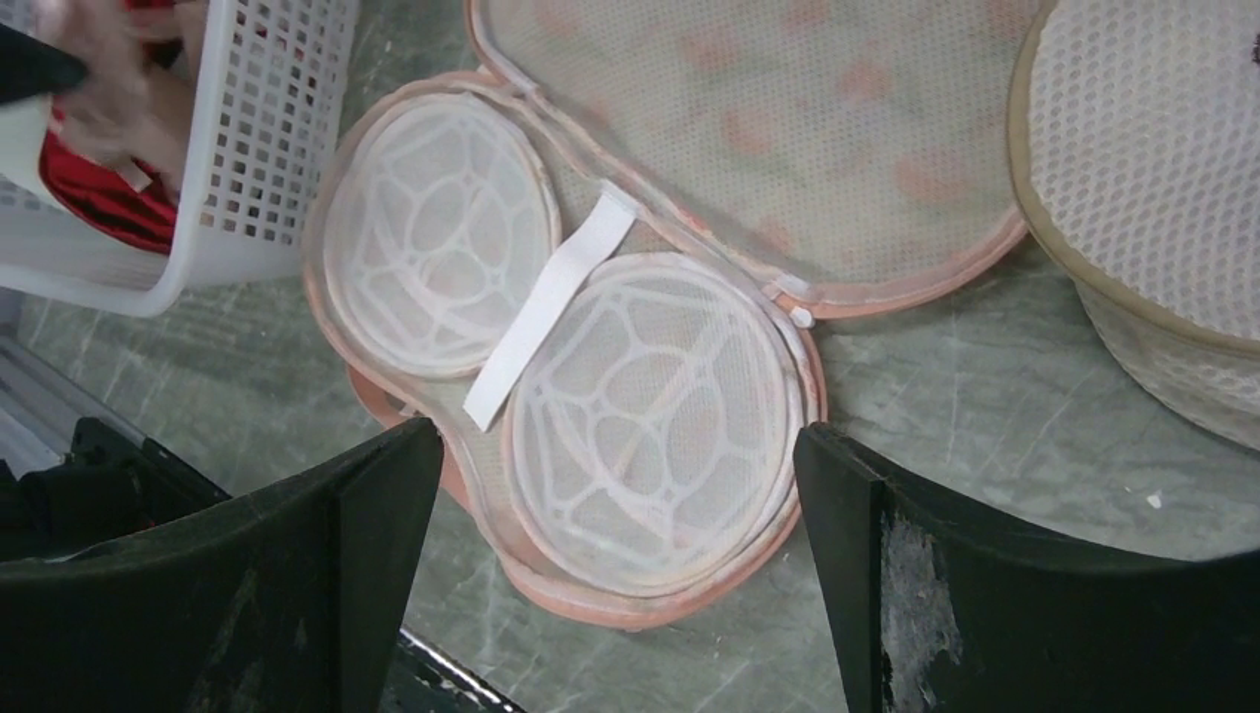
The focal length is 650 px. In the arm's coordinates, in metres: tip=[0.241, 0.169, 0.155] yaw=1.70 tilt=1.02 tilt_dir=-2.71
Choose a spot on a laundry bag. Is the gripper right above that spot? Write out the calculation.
Laundry bag: pixel (706, 177)
Spot straight below the gripper: (766, 421)
Offset right in the image ≈ -0.033 m
Offset up in the image ≈ 0.113 m
Image right, in the arm's axes = (cos(yaw), sin(yaw)) = (cos(1.70), sin(1.70)) = (-0.129, 0.992)
Image up, in the arm's axes = (-sin(yaw), cos(yaw)) = (-0.992, -0.129)
Move = offset right · image right + offset up · image up = -0.033 · (-0.129, 0.992) + 0.113 · (-0.992, -0.129) = (-0.108, -0.047) m
Target = tip + move = (0.241, 0.169) + (-0.108, -0.047) = (0.133, 0.122) m
Distance to move = √((-0.108)² + (-0.047)²) = 0.118 m
Lined up (within 0.02 m)? 0.118 ≥ 0.02, so no
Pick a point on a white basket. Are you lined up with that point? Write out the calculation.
White basket: pixel (277, 40)
Spot straight below the gripper: (766, 421)
Offset right in the image ≈ -0.252 m
Offset up in the image ≈ 0.203 m
Image right, in the arm's axes = (cos(yaw), sin(yaw)) = (cos(1.70), sin(1.70)) = (-0.129, 0.992)
Image up, in the arm's axes = (-sin(yaw), cos(yaw)) = (-0.992, -0.129)
Move = offset right · image right + offset up · image up = -0.252 · (-0.129, 0.992) + 0.203 · (-0.992, -0.129) = (-0.169, -0.276) m
Target = tip + move = (0.241, 0.169) + (-0.169, -0.276) = (0.072, -0.107) m
Distance to move = √((-0.169)² + (-0.276)²) = 0.324 m
Lined up (within 0.02 m)? 0.324 ≥ 0.02, so no
